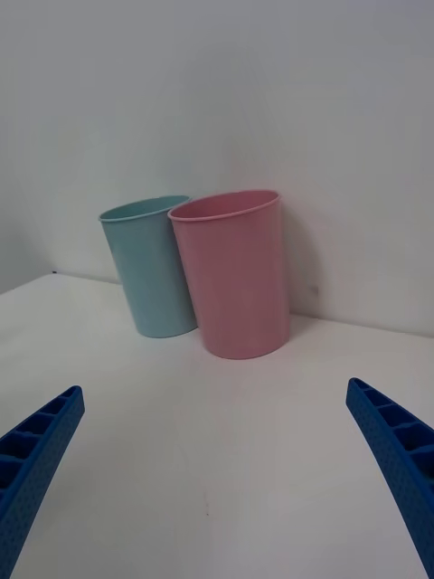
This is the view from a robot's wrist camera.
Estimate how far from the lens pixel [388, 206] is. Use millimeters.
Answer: 476
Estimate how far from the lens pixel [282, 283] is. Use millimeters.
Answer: 536
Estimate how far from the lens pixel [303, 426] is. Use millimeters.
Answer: 404
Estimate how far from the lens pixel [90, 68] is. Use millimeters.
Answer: 684
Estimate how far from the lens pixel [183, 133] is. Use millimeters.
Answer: 621
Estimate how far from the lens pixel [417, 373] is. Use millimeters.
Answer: 449
